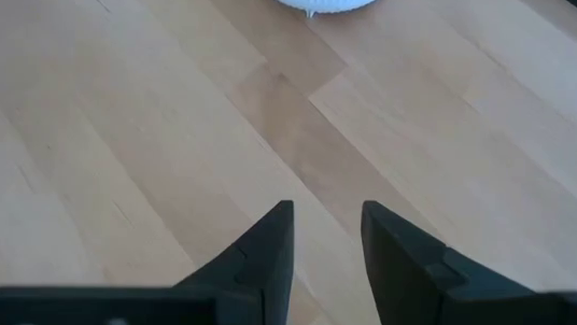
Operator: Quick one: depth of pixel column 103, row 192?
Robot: That's 0.260 metres.
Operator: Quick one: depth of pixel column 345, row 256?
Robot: That's 0.234 metres.
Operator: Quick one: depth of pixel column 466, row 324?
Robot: That's 0.053 metres.
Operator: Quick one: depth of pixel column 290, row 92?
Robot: That's 0.283 metres.
